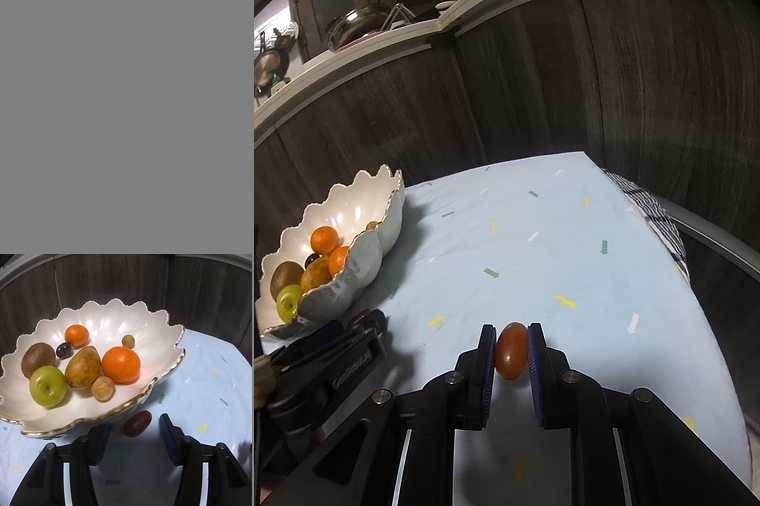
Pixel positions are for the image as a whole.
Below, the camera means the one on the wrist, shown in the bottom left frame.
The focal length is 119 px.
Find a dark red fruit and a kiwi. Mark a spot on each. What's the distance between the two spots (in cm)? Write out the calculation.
Dark red fruit: at (137, 423), depth ~ 11.1 cm
Kiwi: at (37, 358), depth ~ 12.1 cm
Difference across the image ~ 15.6 cm
Depth difference = 12.1 - 11.1 = 1.0 cm
Straight-line distance = sqrt(difference across the image**2 + depth difference**2) = sqrt(15.6**2 + 1.0**2) = 15.6 cm
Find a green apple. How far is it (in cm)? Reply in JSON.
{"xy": [47, 386], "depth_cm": 9.9}
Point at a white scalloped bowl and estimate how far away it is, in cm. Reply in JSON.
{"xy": [156, 335], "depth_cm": 17.1}
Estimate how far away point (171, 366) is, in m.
0.087
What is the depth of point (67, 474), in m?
0.083
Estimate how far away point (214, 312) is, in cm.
27.1
